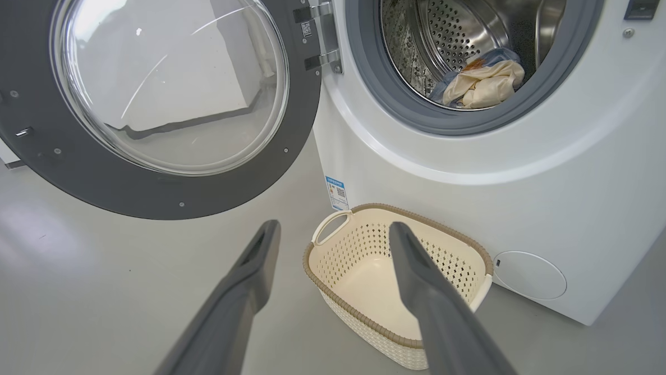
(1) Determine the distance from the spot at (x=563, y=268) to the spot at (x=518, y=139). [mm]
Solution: 197 millimetres
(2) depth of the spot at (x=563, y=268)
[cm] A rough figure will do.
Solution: 38 centimetres
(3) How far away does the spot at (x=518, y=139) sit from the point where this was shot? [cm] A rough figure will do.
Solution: 35 centimetres
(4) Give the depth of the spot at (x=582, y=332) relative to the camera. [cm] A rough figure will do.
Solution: 42 centimetres
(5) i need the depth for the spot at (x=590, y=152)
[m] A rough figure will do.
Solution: 0.29 metres
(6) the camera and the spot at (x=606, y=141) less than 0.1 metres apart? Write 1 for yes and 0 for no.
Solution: 0
